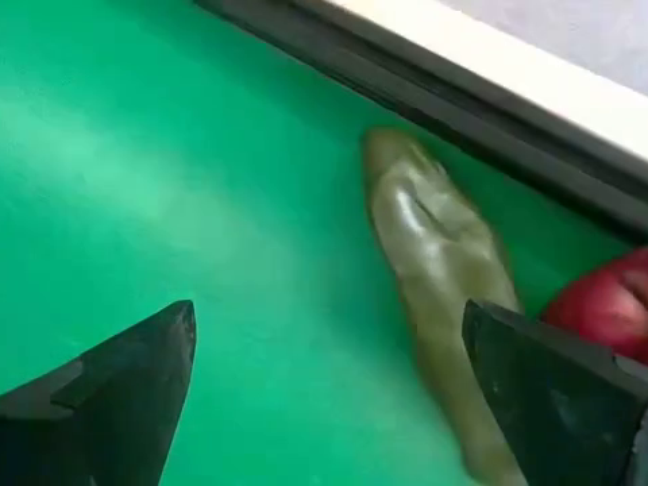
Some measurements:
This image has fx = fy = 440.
Operator: Right or left: which direction should I push the olive-green long vegetable at (434,265) to widen its gap from the photo's centre line?
Robot: right
Operator: Which way, left or right in the image, would the red apple at (645,313) be shoved if the olive-green long vegetable at (434,265) were pushed straight into it?
Robot: right
Operator: If this photo were flipped top to bottom, which half would the red apple at (645,313) appear in, right or left?
Robot: right
